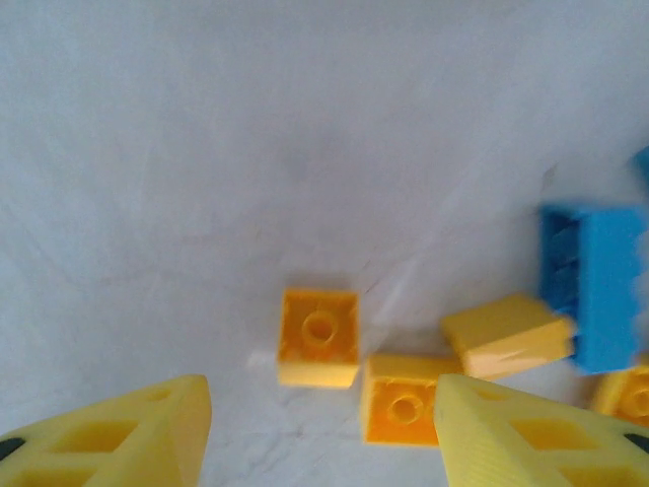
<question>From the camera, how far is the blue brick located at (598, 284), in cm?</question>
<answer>14.5 cm</answer>
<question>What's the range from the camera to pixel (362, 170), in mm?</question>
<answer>165 mm</answer>
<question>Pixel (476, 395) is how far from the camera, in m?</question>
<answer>0.078 m</answer>
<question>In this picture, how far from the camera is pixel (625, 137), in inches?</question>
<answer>6.4 in</answer>
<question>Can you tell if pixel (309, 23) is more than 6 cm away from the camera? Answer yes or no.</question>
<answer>yes</answer>
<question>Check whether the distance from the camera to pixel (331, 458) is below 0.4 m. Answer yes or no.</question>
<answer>yes</answer>
